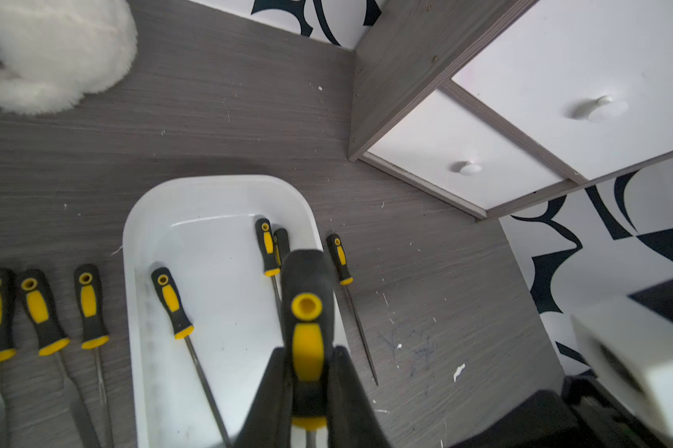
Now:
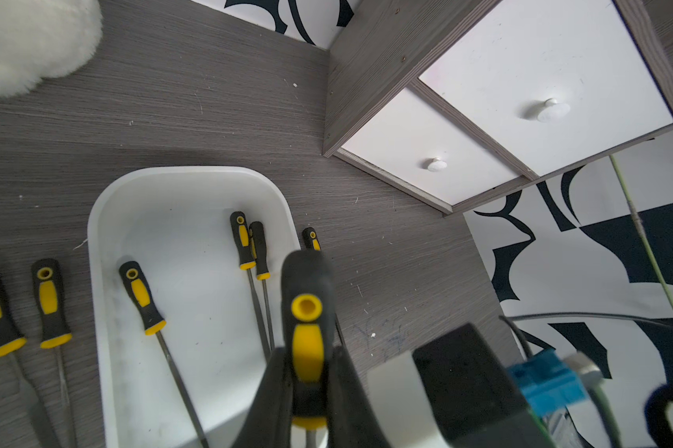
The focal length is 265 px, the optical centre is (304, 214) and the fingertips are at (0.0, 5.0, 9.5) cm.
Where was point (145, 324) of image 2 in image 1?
[175, 329]
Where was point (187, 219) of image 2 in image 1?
[215, 226]
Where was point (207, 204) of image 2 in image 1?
[234, 212]
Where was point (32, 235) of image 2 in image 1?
[75, 241]
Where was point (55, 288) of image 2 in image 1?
[95, 292]
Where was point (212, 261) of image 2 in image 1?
[237, 267]
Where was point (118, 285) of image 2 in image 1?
[150, 290]
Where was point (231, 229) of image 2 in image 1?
[256, 236]
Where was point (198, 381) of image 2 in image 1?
[223, 385]
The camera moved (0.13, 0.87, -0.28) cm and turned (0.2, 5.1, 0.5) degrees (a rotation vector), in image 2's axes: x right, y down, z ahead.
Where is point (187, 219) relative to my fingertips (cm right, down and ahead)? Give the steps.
Same point in image 1: (215, 226)
Lens distortion: small
Corrected for the turn = (215, 226) rotated by (-0.2, -5.1, -0.5) degrees = (188, 228)
Shift in y = 228 - 219 = 9 px, too small to triangulate
Depth: about 27.5 cm
Right of the camera = (x - centre x) * depth / focal length = (187 - 304) * 27.5 / 265 = -12.1 cm
Down from the camera = (y - centre y) * depth / focal length = (219 - 214) * 27.5 / 265 = 0.5 cm
From the fingertips = (right, down, depth) - fingertips = (-12.1, 0.5, 27.5) - (0.0, 5.0, 9.5) = (-12.1, -4.5, 18.0) cm
Between the fingers? no
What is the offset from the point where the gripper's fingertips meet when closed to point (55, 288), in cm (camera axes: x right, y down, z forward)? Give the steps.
Same point in image 1: (95, 292)
Lens distortion: small
Corrected for the turn = (95, 292) rotated by (-0.2, -5.1, -0.5) degrees = (54, 301)
Shift in y = 301 - 288 = 13 px
Pixels from centre = 301 - 214 = 87 px
Depth = (focal length * move down - pixels from centre * move ahead) / shift = (265 * 0.87 - 87 * (-0.28)) / 13 = (230.55 - (-24.36)) / 13 = 254.91 / 13 = 19.6 cm
Right of the camera: about -18.5 cm
Down from the camera: about 5.2 cm
From the fingertips = (right, down, depth) - fingertips = (-18.5, 5.2, 19.6) - (0.0, 5.0, 9.5) = (-18.5, 0.2, 10.1) cm
Between the fingers? no
